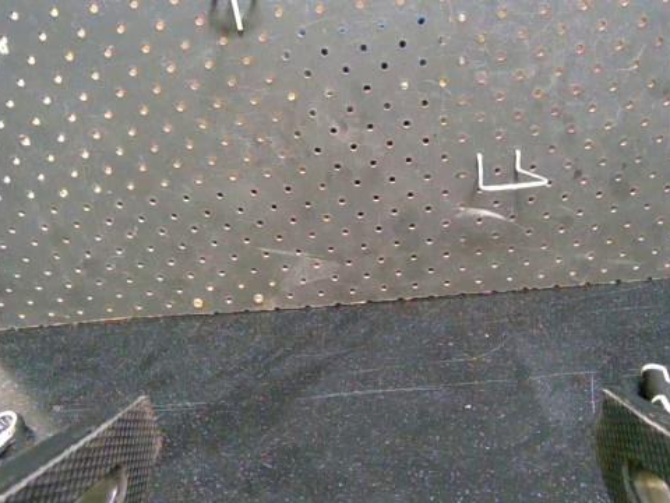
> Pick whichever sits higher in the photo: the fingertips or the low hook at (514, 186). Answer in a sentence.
In the photo, the low hook at (514, 186) appears higher than the fingertips.
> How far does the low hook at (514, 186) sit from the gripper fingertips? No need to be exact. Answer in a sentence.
Right now, the low hook at (514, 186) is 28 cm from the gripper tips.
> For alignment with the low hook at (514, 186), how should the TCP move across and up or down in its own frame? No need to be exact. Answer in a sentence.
Aligning the claw with the low hook at (514, 186) in the end effector's frame takes 10 cm to the right and 3 cm down.
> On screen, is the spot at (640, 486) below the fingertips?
Yes.
